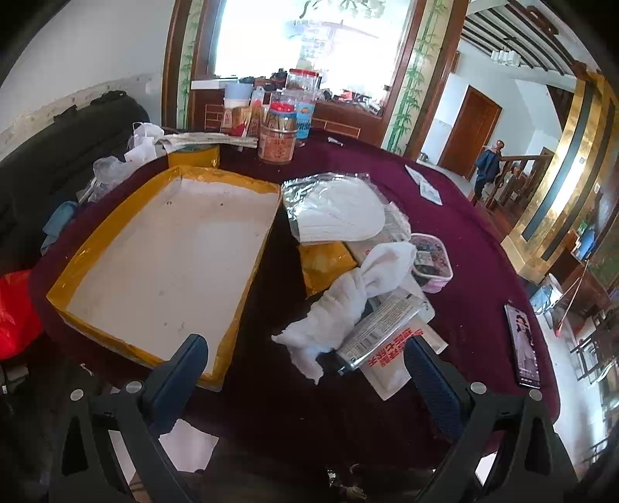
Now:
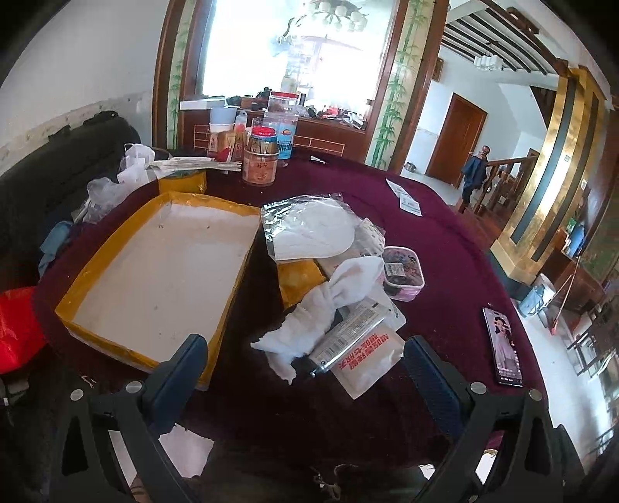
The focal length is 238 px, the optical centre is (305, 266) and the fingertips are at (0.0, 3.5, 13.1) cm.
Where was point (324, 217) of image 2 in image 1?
[351, 197]
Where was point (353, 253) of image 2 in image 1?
[383, 238]
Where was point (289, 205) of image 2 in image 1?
[312, 183]
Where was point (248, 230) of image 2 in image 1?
[267, 208]
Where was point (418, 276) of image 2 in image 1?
[446, 267]
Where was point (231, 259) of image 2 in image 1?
[249, 240]
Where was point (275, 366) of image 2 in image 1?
[298, 362]
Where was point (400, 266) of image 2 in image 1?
[428, 254]
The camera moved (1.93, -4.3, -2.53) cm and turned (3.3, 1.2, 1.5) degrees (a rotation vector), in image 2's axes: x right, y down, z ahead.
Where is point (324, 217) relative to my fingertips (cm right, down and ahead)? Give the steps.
In image 1: (351, 197)
Lens distortion: too large to triangulate
Depth by eye ≈ 32.4 cm
Right of the camera = (x - centre x) * depth / focal length = (324 - 305) * 32.4 / 238 = 2.6 cm
Down from the camera = (y - centre y) * depth / focal length = (217 - 266) * 32.4 / 238 = -6.7 cm
Offset = (right, down, depth) - fingertips = (2.6, -6.7, 32.4) - (0.0, 3.5, 13.1) = (2.6, -10.2, 19.3) cm
Would closing now pinch that exact spot? no
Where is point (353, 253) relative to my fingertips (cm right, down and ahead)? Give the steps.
In image 1: (383, 238)
Lens distortion: too large to triangulate
Depth by eye ≈ 31.5 cm
Right of the camera = (x - centre x) * depth / focal length = (353 - 305) * 31.5 / 238 = 6.4 cm
Down from the camera = (y - centre y) * depth / focal length = (253 - 266) * 31.5 / 238 = -1.7 cm
Offset = (right, down, depth) - fingertips = (6.4, -1.7, 31.5) - (0.0, 3.5, 13.1) = (6.4, -5.2, 18.4) cm
Would closing now pinch that exact spot? no
